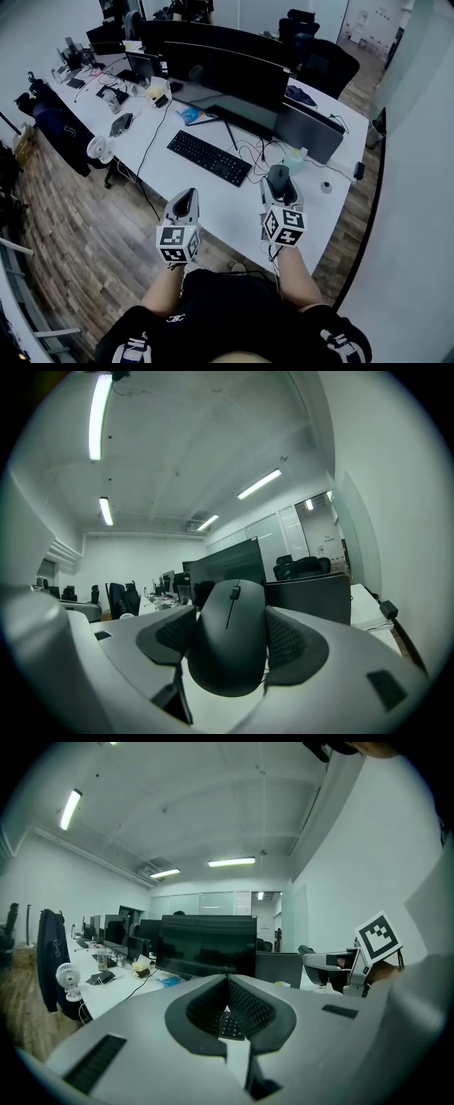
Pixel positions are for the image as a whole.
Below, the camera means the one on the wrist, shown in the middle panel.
Q: State how much farther from the camera the surface at (304, 519) is than the surface at (310, 574). In m, please. Digits only.
A: 1.71
Q: I wonder if the surface at (251, 472) is further away from the camera than the black mouse seen at (229, 634).
A: yes
Q: Is distance camera to the surface at (266, 519) smaller than 7 meters?
A: yes
Q: Is the surface at (207, 458) nearer to the point the photo was taken from than the surface at (259, 513)?
A: yes
Q: What's the as-the-crow-flies distance from the surface at (207, 458) to the black mouse seen at (229, 634)? In m, please. Digits only.
A: 3.42
Q: Guess how far the surface at (308, 558) is from the lens. In m, please. Digits only.
A: 1.23
